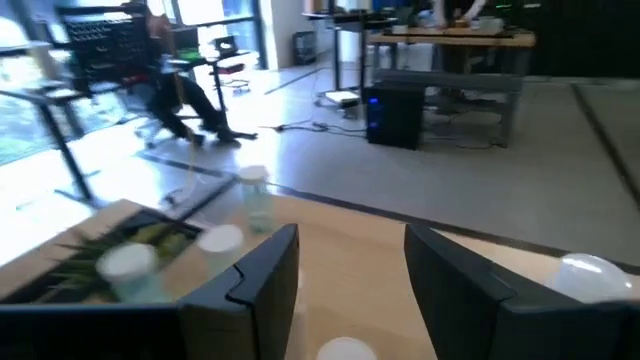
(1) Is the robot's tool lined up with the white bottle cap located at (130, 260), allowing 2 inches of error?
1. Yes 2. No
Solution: 2
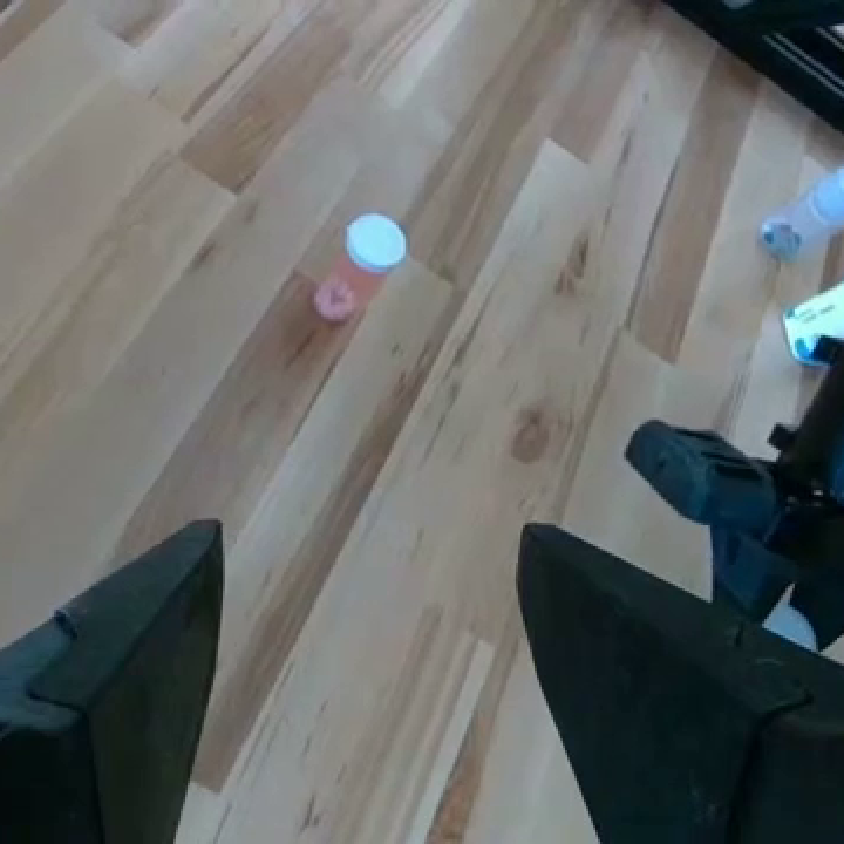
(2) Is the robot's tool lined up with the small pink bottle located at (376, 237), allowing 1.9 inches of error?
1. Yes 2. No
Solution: 1
